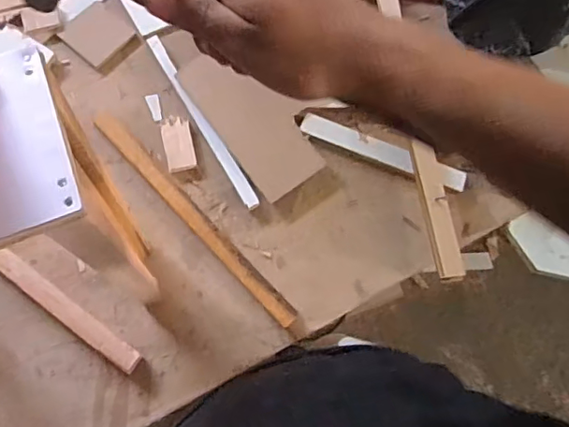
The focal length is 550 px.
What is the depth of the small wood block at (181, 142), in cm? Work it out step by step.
Opposite edges: (172, 117), (183, 174)
Real span ≈ 8.9 cm
Span in the image = √((183 − 172)² + (174 − 117)²) = 58 px
Distance from the camera = focal length × real span ÷ span in the image = 550 × 8.9 ÷ 58 = 84.4 cm
